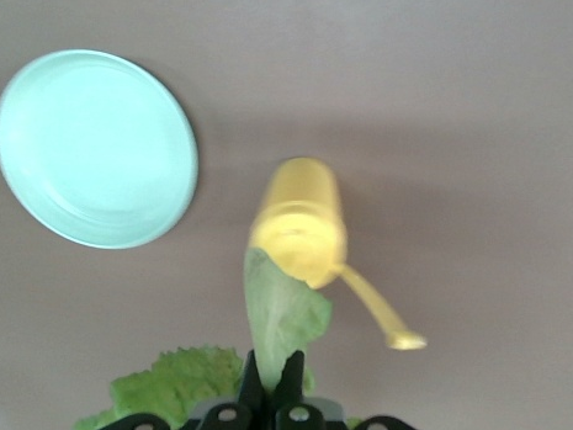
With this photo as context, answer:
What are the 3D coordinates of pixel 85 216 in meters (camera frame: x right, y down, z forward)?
(-0.215, 0.001, 0.520)

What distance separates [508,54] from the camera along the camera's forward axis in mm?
427

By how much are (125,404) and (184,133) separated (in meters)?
0.33

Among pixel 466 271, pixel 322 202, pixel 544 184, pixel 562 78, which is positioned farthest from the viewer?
pixel 466 271

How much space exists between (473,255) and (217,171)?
28.4 centimetres

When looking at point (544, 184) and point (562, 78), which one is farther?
point (544, 184)

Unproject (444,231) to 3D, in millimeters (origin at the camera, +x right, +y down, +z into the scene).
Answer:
(165, 17, 492)

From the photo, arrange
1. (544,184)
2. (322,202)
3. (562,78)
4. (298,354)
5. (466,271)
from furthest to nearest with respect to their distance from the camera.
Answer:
(466,271) → (544,184) → (562,78) → (322,202) → (298,354)

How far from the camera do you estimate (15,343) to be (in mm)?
601

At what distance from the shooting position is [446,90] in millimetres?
444

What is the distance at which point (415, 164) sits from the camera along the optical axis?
0.47 meters

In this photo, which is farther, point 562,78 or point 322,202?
point 562,78

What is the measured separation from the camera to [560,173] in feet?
1.51

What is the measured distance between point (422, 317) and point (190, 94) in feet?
1.13

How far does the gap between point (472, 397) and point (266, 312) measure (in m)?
0.52

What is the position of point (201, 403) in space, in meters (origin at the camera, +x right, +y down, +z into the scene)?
(-0.023, 0.050, 0.129)

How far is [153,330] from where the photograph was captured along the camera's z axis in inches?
22.62

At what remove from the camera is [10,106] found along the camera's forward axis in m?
0.47

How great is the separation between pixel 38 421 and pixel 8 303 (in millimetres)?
178

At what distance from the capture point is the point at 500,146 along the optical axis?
0.46 metres

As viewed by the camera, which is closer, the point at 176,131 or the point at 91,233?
the point at 176,131

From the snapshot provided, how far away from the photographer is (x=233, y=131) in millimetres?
480

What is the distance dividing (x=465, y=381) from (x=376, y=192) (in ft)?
0.85
